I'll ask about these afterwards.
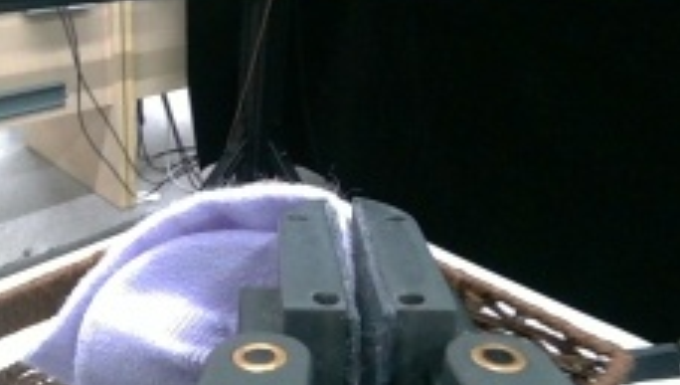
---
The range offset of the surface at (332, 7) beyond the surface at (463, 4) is 24 cm.
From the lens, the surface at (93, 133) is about 177 cm away.
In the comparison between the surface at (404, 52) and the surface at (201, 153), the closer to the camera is the surface at (404, 52).
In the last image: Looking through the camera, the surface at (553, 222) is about 137 cm away.
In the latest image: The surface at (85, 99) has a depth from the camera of 168 cm.
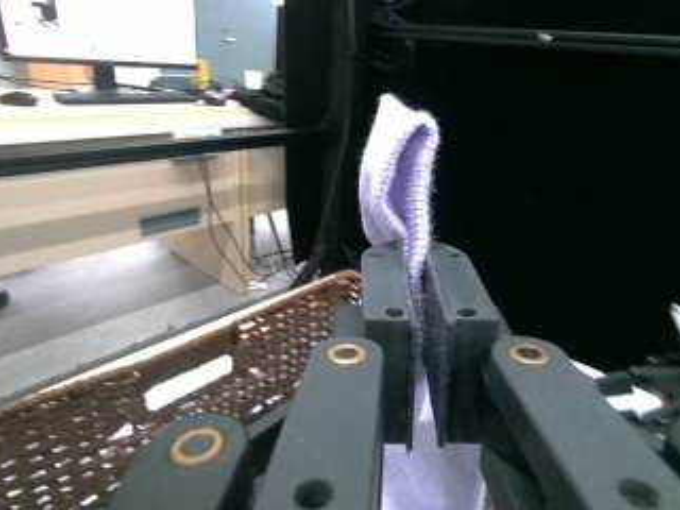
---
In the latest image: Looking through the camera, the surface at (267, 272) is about 210 cm away.
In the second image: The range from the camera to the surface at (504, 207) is 133 cm.
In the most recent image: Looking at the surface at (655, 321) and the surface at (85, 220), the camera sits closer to the surface at (655, 321).
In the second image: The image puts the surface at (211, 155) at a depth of 167 cm.
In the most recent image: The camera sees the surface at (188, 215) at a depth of 170 cm.
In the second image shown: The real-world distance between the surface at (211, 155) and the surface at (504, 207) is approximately 102 cm.
